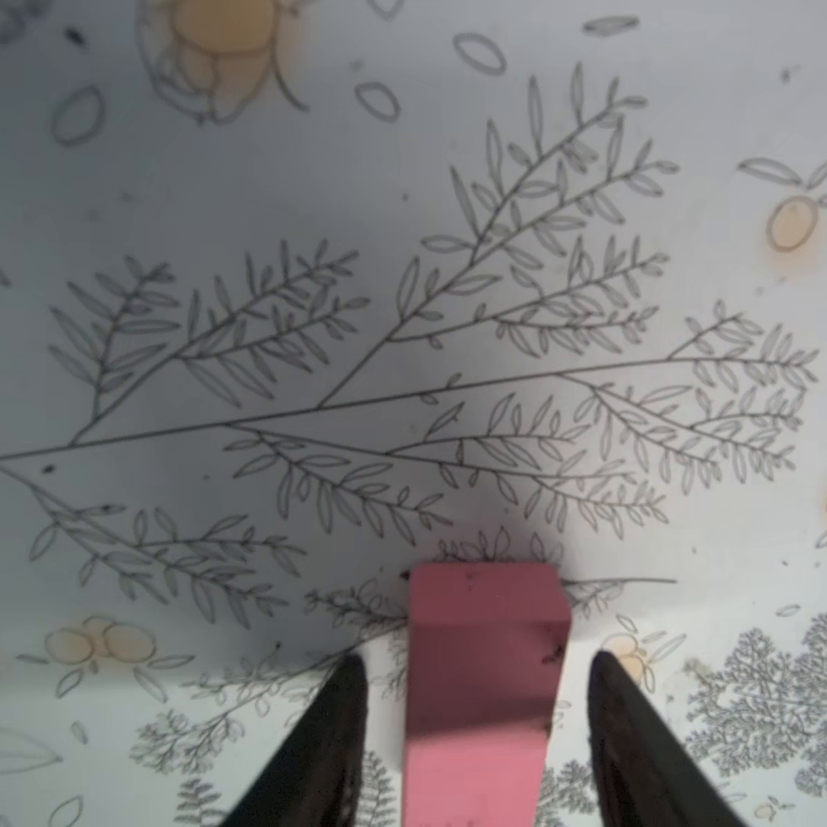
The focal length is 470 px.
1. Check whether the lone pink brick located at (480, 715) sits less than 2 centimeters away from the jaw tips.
yes
